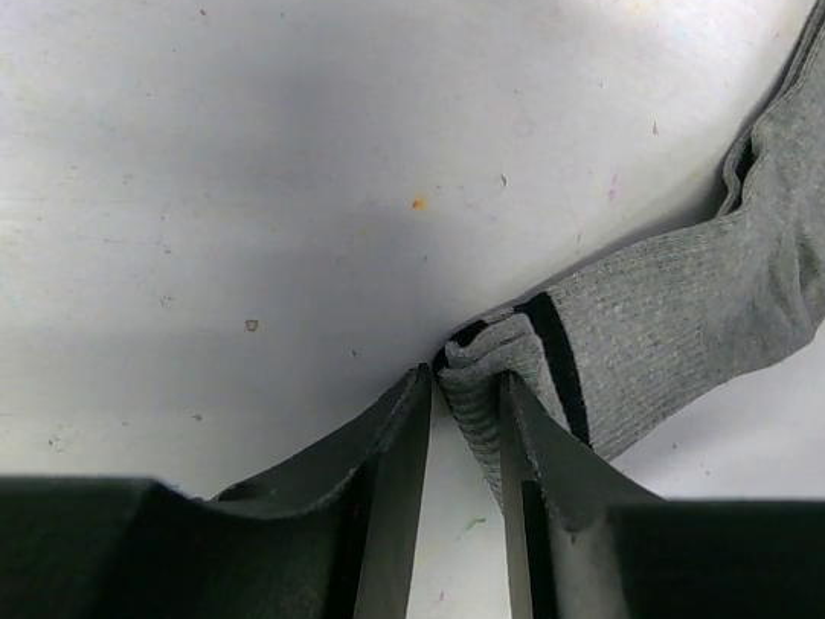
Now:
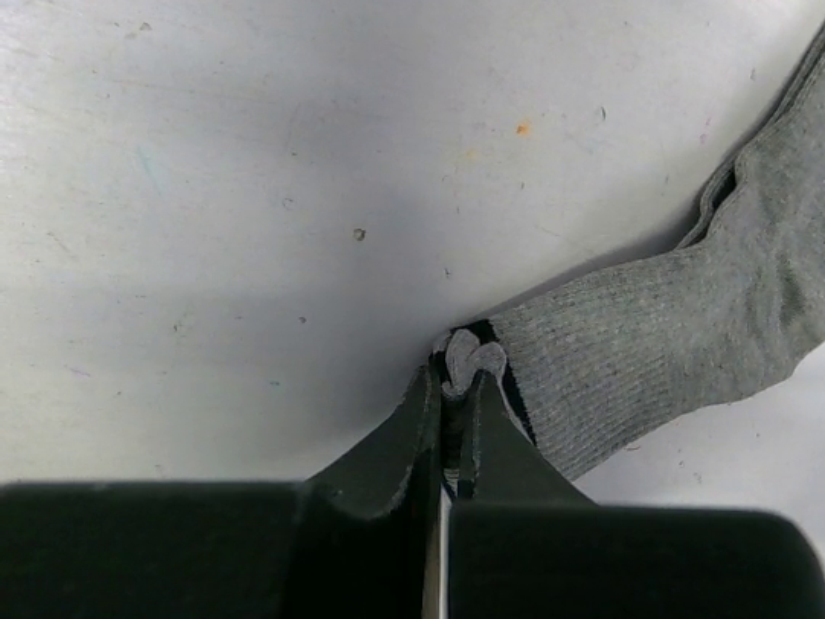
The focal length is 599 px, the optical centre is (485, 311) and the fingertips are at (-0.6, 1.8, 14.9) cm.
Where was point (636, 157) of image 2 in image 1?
[544, 219]
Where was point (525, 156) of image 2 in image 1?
[424, 229]
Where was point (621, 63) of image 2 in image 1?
[516, 130]
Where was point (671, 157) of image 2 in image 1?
[581, 216]
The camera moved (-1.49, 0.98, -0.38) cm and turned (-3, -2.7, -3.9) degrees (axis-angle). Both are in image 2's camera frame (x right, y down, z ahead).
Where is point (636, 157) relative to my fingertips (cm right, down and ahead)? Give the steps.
Same point in image 1: (544, 219)
Lens distortion: small
Without the rotation = (544, 219) rotated by (3, 2.7, 3.9) degrees = (581, 191)
Disparity in x = 581 - 636 = -55 px
Pixels from centre = 581 - 485 = 96 px
Depth = (focal length * move right - pixels from centre * move ahead) / disparity = (599 * (-1.49) - 96 * (-0.38)) / (-55) = (-892.51 - (-36.48)) / (-55) = -856.03 / (-55) = 15.6 cm
Right of the camera = (x - centre x) * depth / focal length = (636 - 485) * 15.6 / 599 = 3.9 cm
Down from the camera = (y - centre y) * depth / focal length = (157 - 311) * 15.6 / 599 = -4.0 cm
Offset = (right, down, depth) - fingertips = (3.9, -4.0, 15.6) - (-0.6, 1.8, 14.9) = (4.5, -5.8, 0.7) cm
Between the fingers? no
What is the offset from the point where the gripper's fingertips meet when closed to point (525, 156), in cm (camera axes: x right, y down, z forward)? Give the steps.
Same point in image 1: (424, 229)
Lens distortion: small
Without the rotation = (424, 229) rotated by (3, 2.7, 3.9) degrees = (459, 194)
Disparity in x = 459 - 525 = -66 px
Pixels from centre = 459 - 485 = -26 px
Depth = (focal length * move right - pixels from centre * move ahead) / disparity = (599 * (-1.49) - (-26) * (-0.38)) / (-66) = (-892.51 - 9.88) / (-66) = -902.39 / (-66) = 13.7 cm
Right of the camera = (x - centre x) * depth / focal length = (525 - 485) * 13.7 / 599 = 0.9 cm
Down from the camera = (y - centre y) * depth / focal length = (156 - 311) * 13.7 / 599 = -3.5 cm
Offset = (right, down, depth) - fingertips = (0.9, -3.5, 13.7) - (-0.6, 1.8, 14.9) = (1.5, -5.3, -1.2) cm
Between the fingers? no
